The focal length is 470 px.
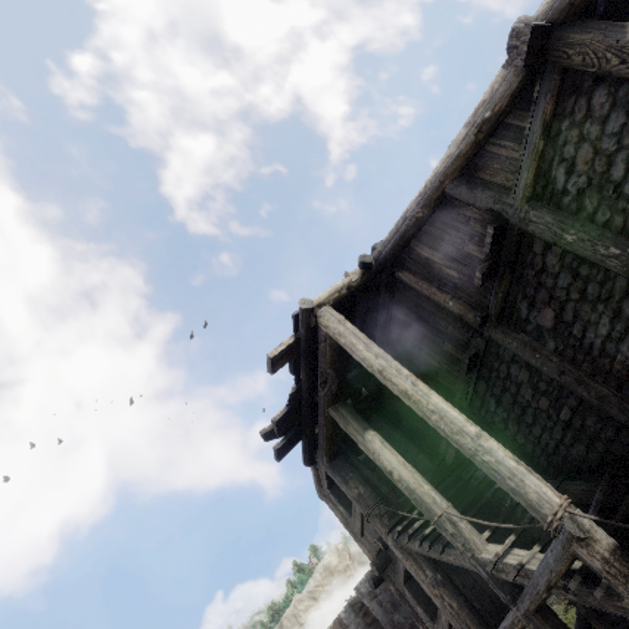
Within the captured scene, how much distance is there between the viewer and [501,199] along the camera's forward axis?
6909mm

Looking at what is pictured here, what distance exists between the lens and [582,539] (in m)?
5.57

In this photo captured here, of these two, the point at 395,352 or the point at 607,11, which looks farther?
the point at 395,352

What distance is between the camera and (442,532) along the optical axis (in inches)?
326

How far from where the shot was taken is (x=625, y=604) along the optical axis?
530 centimetres

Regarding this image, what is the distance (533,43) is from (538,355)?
4.82 m

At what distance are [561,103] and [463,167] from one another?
190cm

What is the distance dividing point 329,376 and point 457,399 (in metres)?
2.81

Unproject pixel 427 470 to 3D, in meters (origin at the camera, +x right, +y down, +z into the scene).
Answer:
(2.80, 3.70, 11.57)

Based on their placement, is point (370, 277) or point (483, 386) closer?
point (483, 386)

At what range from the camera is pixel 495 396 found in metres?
9.09

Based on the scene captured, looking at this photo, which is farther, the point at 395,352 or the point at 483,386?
the point at 395,352

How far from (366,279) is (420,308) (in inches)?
51.9

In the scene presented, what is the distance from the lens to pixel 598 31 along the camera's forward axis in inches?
188

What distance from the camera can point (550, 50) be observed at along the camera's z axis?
5269mm

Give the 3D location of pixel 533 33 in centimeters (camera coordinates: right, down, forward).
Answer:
(259, -331, 497)

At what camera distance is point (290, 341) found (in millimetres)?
9362

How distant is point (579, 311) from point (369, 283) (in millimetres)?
4423

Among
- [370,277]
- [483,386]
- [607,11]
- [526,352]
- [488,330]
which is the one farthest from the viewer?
[370,277]

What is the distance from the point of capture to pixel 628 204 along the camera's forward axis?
214 inches

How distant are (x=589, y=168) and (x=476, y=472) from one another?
719cm

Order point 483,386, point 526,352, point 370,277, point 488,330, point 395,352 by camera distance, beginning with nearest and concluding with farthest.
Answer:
point 526,352 < point 488,330 < point 483,386 < point 370,277 < point 395,352

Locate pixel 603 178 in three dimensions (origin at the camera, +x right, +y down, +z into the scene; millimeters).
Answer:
(3742, -1748, 5560)
